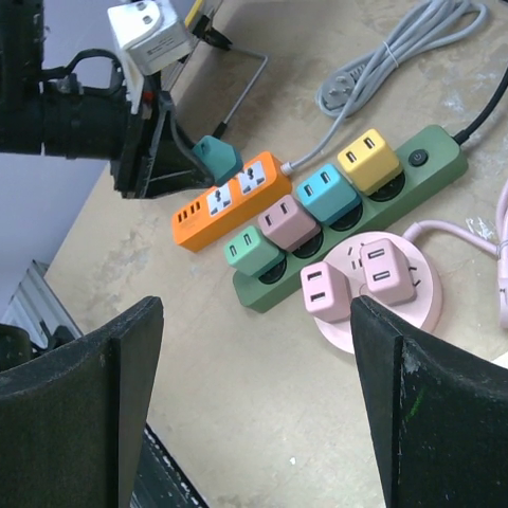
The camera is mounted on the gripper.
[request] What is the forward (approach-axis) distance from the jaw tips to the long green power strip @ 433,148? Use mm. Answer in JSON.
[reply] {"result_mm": 217}
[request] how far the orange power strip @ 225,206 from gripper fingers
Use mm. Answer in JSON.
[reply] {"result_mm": 344}
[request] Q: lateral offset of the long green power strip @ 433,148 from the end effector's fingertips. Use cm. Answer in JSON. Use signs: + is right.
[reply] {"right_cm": 15}
